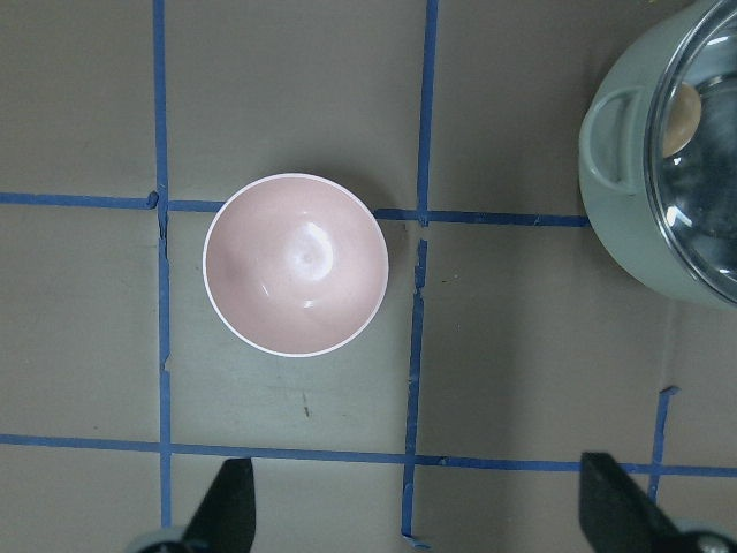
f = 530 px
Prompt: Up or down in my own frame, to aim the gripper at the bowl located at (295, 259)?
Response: Up

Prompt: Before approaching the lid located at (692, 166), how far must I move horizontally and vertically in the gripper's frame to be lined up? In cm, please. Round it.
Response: Right: 26 centimetres / up: 12 centimetres

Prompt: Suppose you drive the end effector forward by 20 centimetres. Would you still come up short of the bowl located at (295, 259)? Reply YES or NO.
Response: YES

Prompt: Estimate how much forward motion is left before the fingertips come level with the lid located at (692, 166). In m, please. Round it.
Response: 0.30 metres

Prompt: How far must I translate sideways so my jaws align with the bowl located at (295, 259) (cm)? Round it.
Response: Left: 8 centimetres

